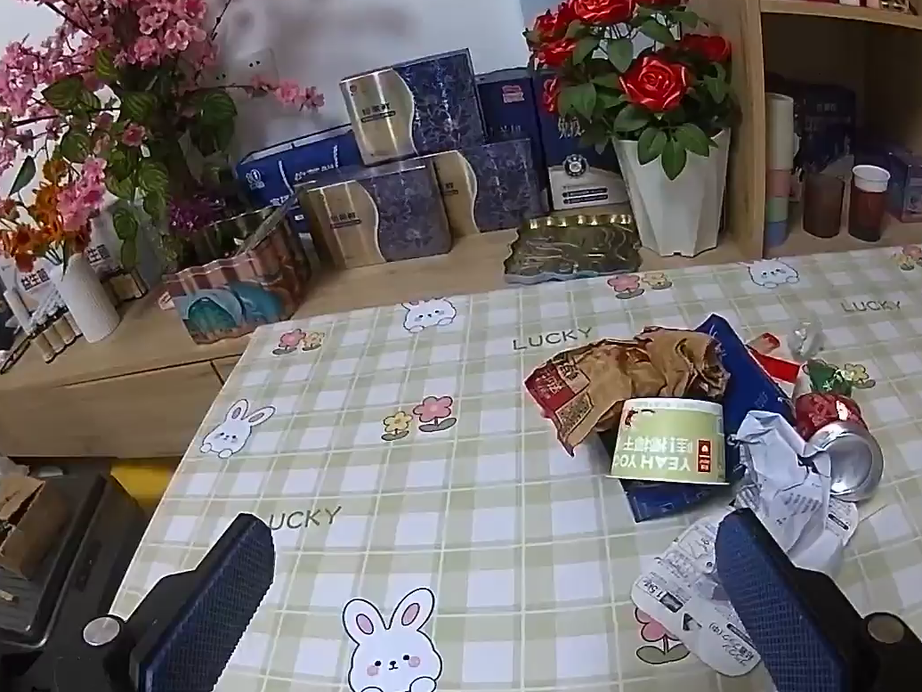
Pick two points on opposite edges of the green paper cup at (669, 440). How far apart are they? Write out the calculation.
Actual span ≈ 5.3 cm
Edge pixels: (668, 482), (672, 398)
Span in pixels = sqrt((672 - 668)^2 + (482 - 398)^2) = 84 px
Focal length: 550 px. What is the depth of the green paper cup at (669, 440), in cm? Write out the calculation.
Distance from the camera = focal length * actual span / span in pixels = 550 * 5.3 / 84 = 34.7 cm
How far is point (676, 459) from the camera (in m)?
0.325
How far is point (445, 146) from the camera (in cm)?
86.5
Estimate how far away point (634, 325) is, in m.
0.625
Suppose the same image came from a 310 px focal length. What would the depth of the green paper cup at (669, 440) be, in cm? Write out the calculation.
Distance from the camera = focal length * actual span / span in pixels = 310 * 5.3 / 84 = 19.6 cm
